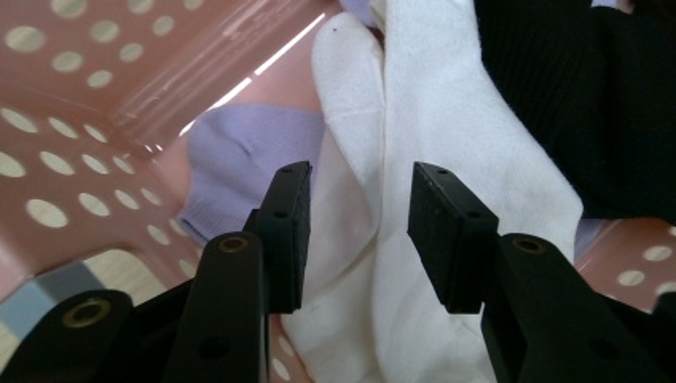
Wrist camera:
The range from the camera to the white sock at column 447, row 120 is 4.8 inches.
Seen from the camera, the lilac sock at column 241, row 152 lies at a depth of 5.6 inches.
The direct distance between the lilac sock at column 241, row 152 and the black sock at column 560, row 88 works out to 5.0 inches.
